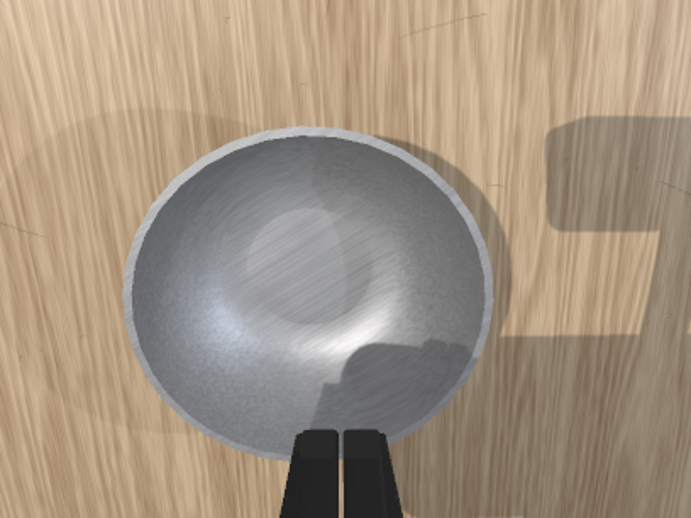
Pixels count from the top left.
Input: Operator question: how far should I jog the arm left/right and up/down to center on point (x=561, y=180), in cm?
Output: 9.1 cm to the right, 2.5 cm up
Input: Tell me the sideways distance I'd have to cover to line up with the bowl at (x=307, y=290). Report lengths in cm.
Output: 1.4 cm to the left
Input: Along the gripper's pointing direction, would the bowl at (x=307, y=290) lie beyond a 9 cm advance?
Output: yes
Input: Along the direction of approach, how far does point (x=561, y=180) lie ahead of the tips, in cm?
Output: around 14.1 cm
